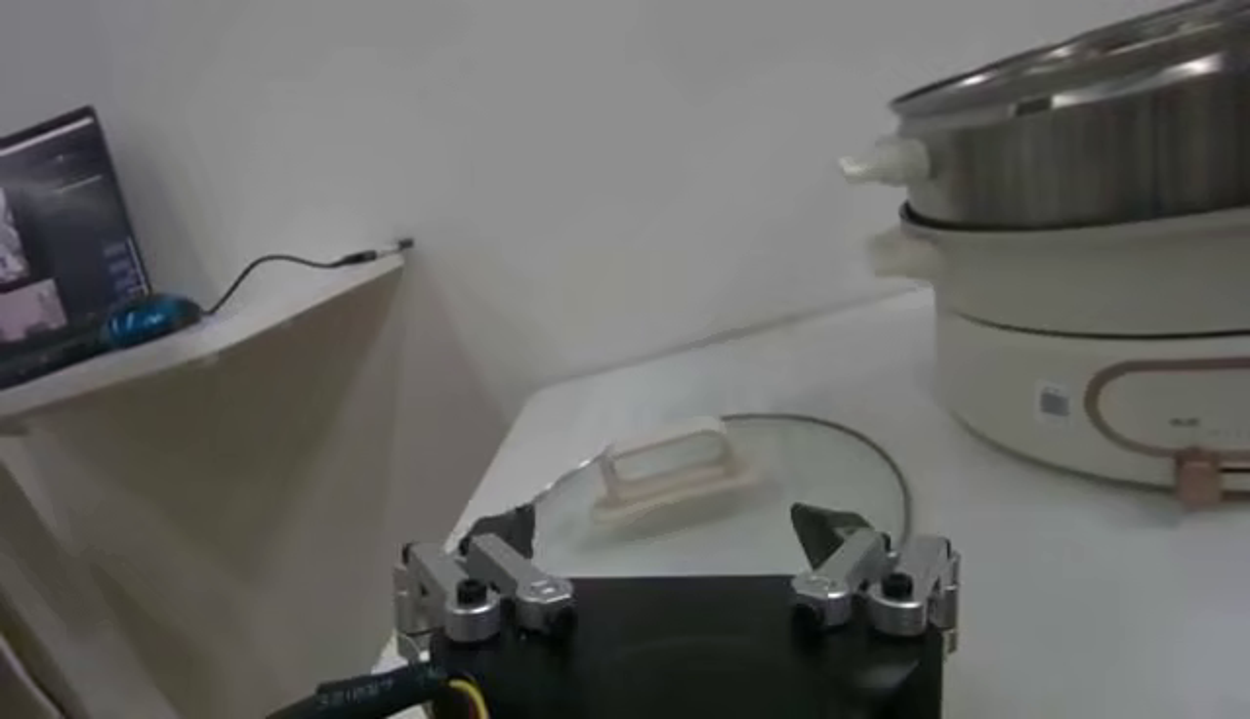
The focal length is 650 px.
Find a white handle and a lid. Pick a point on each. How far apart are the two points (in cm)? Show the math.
White handle: at (895, 163), depth ≈ 36.8 cm
Lid: at (805, 460), depth ≈ 45.6 cm
Offset across the image ≈ 18.6 cm
Depth offset = 45.6 − 36.8 = 8.8 cm
Distance = √(offset across the image² + depth offset²) = √(18.6² + 8.8²) = 20.6 cm
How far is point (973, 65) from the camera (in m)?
0.64
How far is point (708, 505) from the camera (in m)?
0.44
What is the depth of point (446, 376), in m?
0.82
